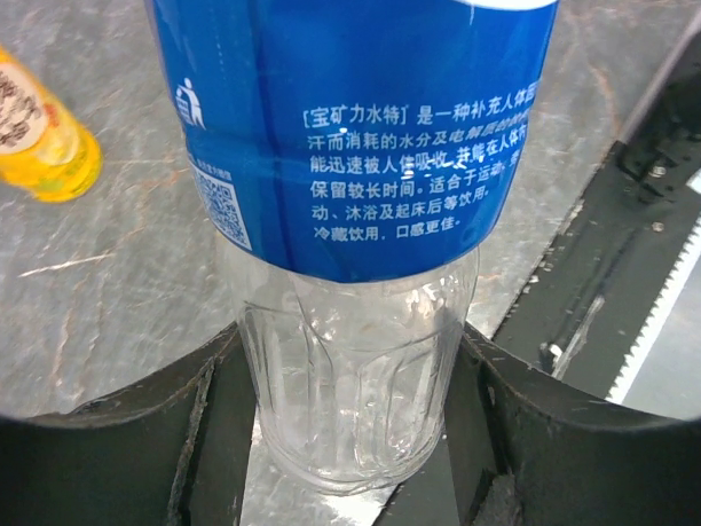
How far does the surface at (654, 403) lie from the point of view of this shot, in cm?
39.7 cm
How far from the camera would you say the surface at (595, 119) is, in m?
0.438 m
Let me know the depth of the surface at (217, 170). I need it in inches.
2.8 in
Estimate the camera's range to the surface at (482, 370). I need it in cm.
9.4 cm
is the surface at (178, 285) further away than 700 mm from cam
No
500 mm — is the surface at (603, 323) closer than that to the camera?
Yes
